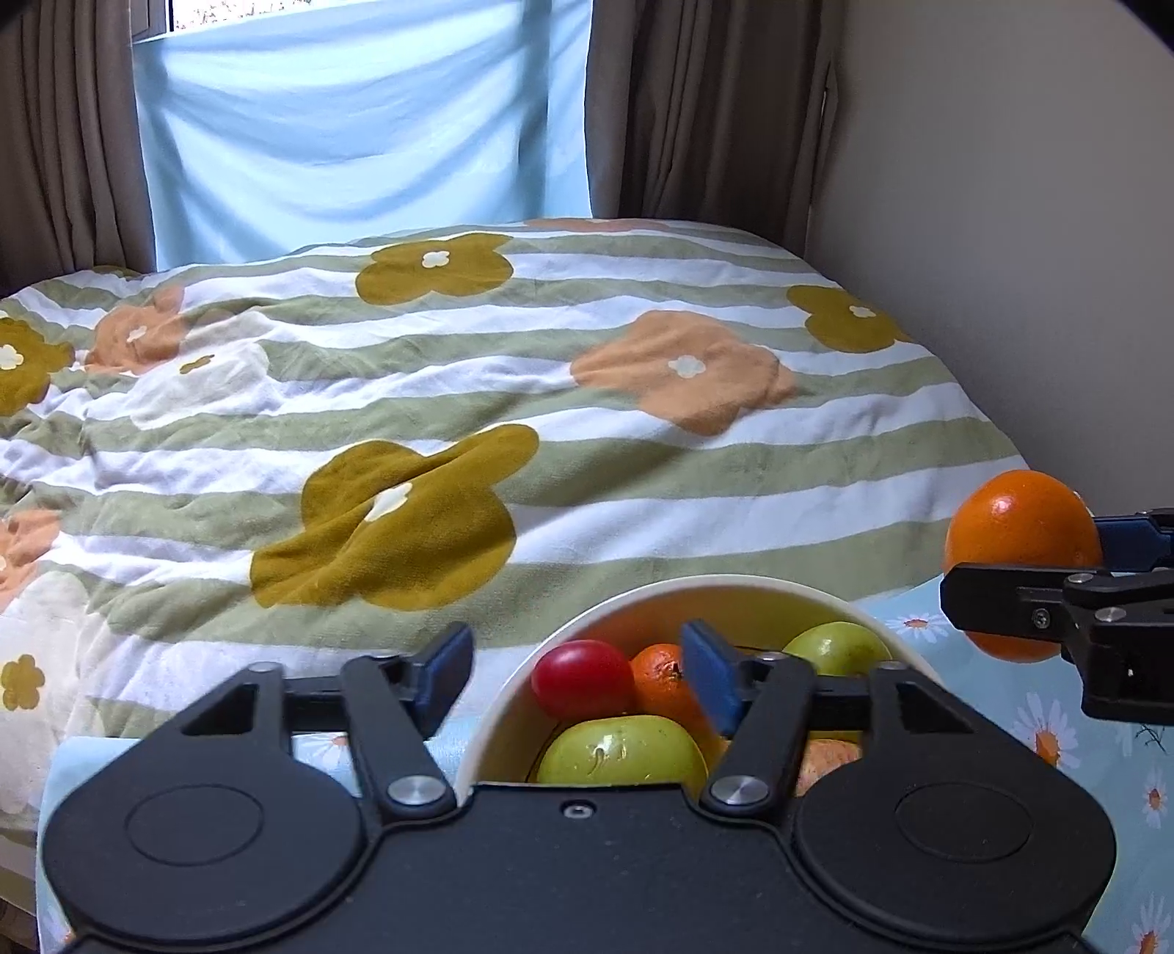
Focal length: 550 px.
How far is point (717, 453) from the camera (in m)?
0.570
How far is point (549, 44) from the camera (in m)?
0.911
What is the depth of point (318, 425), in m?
0.586
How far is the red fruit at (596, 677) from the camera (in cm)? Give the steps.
Physical span ≈ 3.4 cm
Opposite edges: (531, 686), (632, 673)
Span in the image = sqrt((632 - 531)^2 + (686 - 673)^2) = 102 px
Depth = focal length * physical span / span in the image = 550 * 3.4 / 102 = 18.3 cm
